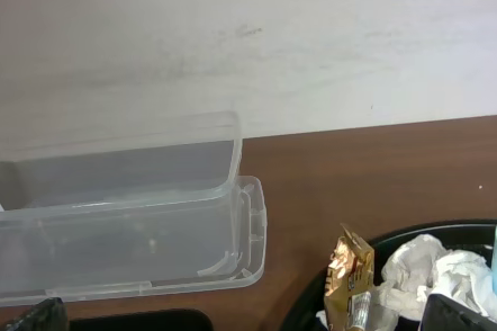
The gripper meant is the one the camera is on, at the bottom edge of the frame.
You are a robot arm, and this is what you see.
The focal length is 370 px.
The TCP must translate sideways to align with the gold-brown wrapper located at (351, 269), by 7.8 cm right.
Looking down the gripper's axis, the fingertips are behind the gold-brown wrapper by 15.2 cm.
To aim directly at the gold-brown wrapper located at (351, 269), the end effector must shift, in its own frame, down.
